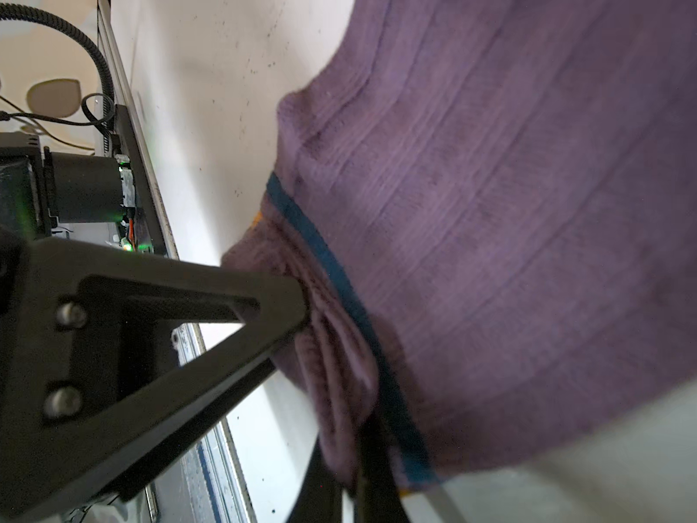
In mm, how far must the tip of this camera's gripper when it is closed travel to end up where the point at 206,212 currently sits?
153

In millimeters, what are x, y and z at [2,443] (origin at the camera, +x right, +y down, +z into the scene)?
(-76, 37, 65)

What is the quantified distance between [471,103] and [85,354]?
112 mm

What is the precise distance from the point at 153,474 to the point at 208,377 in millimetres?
42

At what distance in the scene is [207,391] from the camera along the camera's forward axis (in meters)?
0.082

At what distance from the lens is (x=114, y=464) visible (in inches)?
2.94

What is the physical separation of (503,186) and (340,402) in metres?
0.063

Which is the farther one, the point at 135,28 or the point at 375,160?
the point at 135,28

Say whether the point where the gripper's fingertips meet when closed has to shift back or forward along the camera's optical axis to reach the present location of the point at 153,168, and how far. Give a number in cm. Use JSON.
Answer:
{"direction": "forward", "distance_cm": 19.0}

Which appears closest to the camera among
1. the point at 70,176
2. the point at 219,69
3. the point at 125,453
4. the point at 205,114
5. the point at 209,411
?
the point at 125,453

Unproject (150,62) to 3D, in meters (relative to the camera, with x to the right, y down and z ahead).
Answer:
(-0.177, -0.167, 0.257)

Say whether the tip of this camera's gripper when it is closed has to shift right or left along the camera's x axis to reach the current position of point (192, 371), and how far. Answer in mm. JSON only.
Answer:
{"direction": "left", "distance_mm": 42}

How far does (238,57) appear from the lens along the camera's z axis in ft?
0.446

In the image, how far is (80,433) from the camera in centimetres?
7.0

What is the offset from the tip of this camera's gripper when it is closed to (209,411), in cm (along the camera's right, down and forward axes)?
(-4.4, -0.2, 0.2)

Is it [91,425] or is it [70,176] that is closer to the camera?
[91,425]

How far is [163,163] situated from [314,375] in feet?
0.842

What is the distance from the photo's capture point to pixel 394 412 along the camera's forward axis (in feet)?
0.276

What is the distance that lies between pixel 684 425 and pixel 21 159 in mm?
389

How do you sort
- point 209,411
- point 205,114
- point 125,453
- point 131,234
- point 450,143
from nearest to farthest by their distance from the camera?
1. point 450,143
2. point 125,453
3. point 209,411
4. point 205,114
5. point 131,234

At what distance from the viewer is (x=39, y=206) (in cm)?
25.7

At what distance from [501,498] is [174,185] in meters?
0.270

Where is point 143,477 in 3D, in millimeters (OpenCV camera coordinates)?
(-65, 64, 94)

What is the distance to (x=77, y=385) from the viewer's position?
7.8 cm

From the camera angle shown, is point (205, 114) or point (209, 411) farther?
point (205, 114)

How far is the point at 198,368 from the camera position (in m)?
0.084

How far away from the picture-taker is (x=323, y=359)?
89 mm
